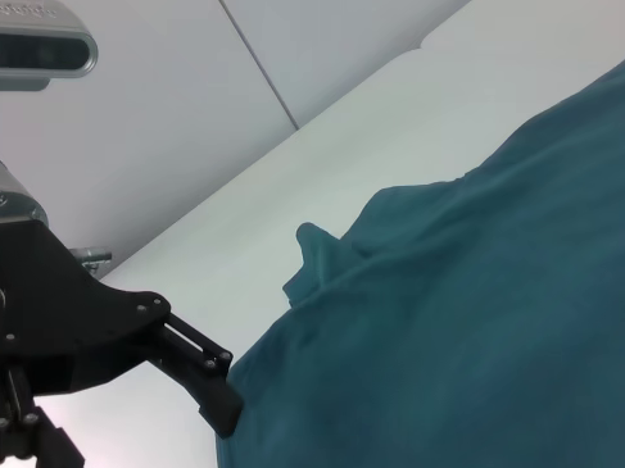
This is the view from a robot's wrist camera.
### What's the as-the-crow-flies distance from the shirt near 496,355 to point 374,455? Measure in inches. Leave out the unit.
3.4

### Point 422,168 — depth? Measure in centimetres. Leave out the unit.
63.8

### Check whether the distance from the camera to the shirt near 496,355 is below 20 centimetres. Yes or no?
no

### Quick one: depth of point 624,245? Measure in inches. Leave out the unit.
17.6

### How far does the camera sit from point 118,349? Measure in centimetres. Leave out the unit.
34.6

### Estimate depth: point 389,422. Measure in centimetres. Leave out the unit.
43.1

